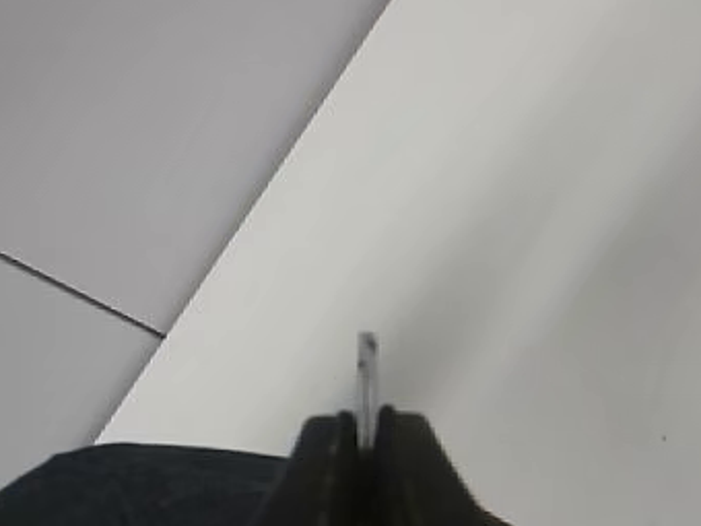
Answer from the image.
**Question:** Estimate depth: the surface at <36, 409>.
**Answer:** 724mm

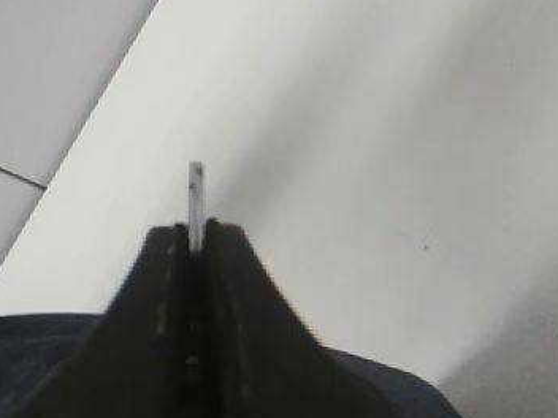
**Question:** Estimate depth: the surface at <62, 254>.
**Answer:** 628mm

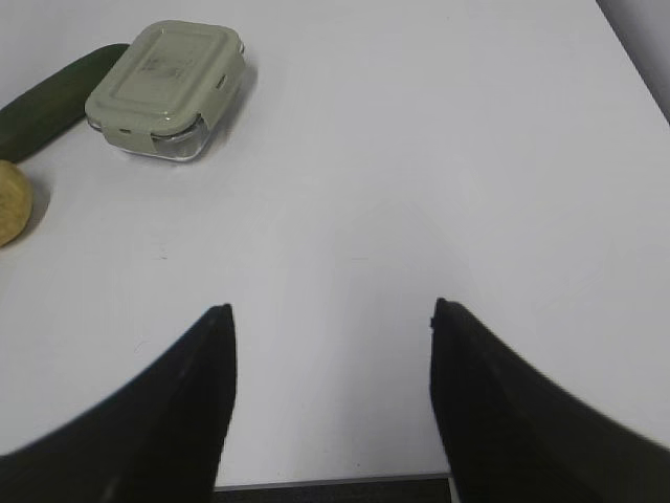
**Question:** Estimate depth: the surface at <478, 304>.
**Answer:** 374mm

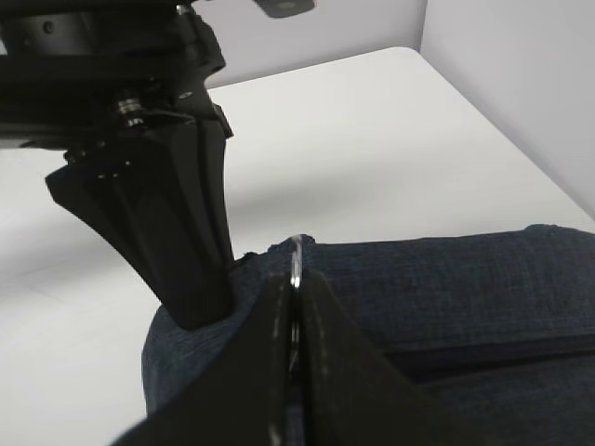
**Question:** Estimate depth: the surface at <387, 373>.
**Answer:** 74mm

